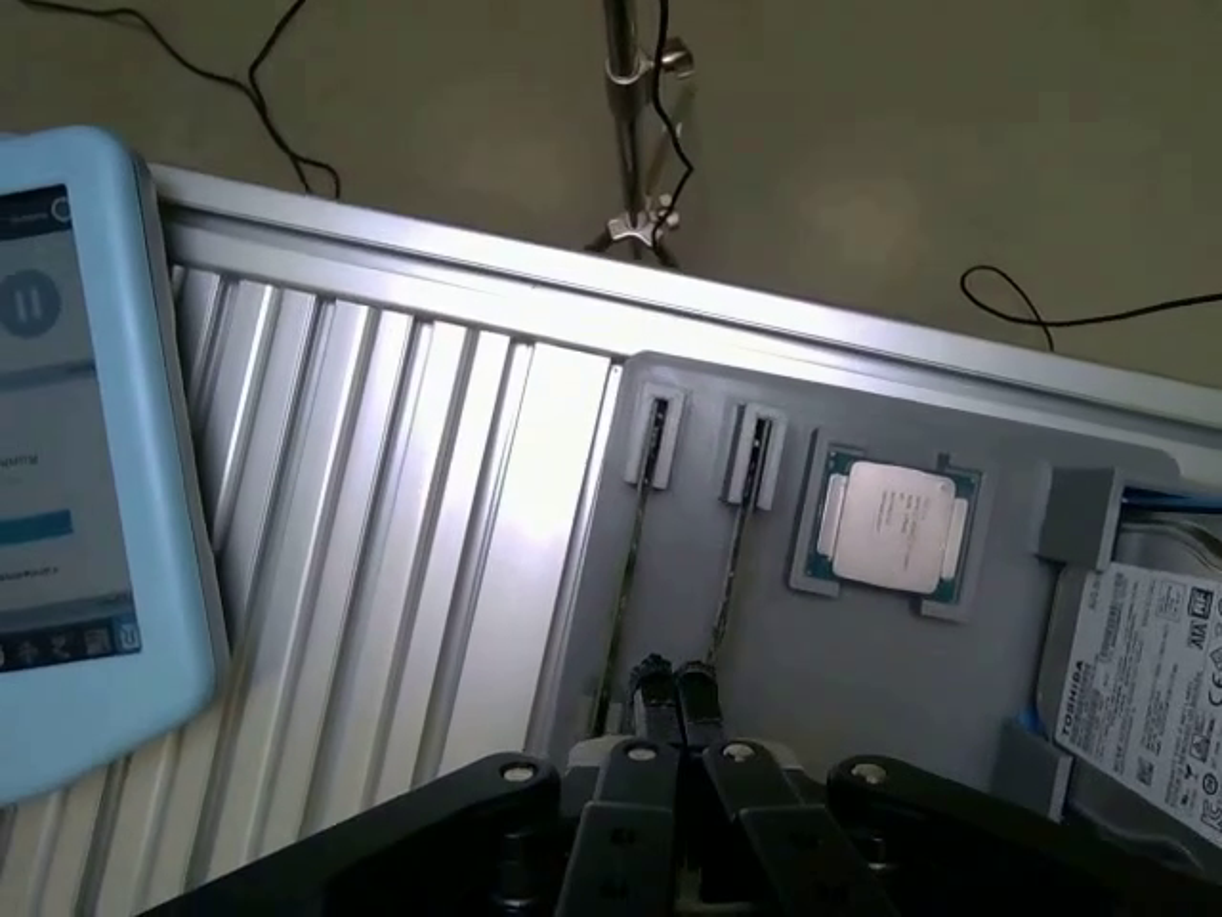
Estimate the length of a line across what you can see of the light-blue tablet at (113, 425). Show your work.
True size ~ 21.1 cm
Endpoints: (113, 136), (113, 759)
Size in the image = 759 - 136 = 623 px
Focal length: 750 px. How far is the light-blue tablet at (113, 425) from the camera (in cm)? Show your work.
Distance from the camera = focal length * true size / size in the image = 750 * 21.1 / 623 = 25.4 cm
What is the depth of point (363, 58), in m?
1.139
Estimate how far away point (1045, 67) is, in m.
1.122
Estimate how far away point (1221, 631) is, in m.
0.188
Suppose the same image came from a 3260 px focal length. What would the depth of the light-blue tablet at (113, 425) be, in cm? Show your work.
Distance from the camera = focal length * true size / size in the image = 3260 * 21.1 / 623 = 110.4 cm
